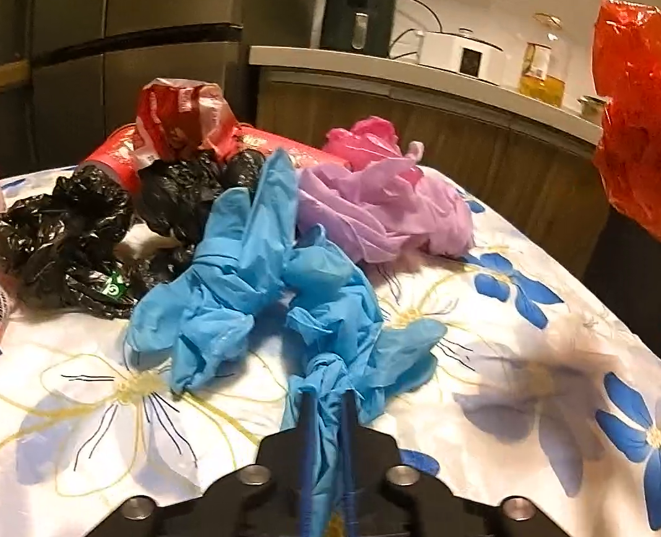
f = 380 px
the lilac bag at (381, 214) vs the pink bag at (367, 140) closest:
The lilac bag
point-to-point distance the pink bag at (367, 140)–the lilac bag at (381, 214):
9.3 cm
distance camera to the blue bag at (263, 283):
14.9 cm
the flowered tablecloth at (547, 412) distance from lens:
15.5 cm
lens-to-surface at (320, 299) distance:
15.3 cm
